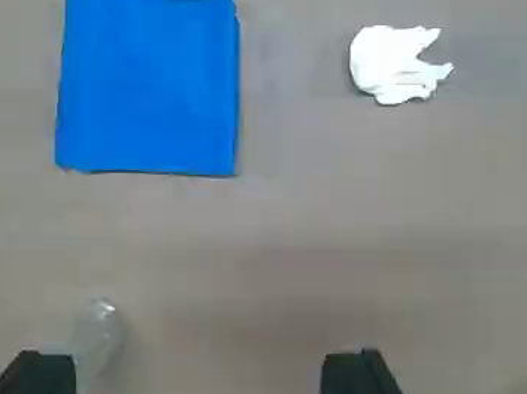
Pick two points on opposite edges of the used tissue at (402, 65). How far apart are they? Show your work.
Physical size ≈ 10.6 cm
Edge pixels: (350, 65), (451, 65)
Size in the image = 451 - 350 = 101 px
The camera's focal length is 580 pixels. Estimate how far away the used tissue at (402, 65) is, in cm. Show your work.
Distance from the camera = focal length * physical size / size in the image = 580 * 10.6 / 101 = 60.9 cm
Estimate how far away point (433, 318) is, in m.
0.621
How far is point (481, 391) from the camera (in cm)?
62.6
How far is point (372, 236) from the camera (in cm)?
61.7
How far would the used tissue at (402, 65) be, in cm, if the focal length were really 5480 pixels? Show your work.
Distance from the camera = focal length * physical size / size in the image = 5480 * 10.6 / 101 = 575.1 cm
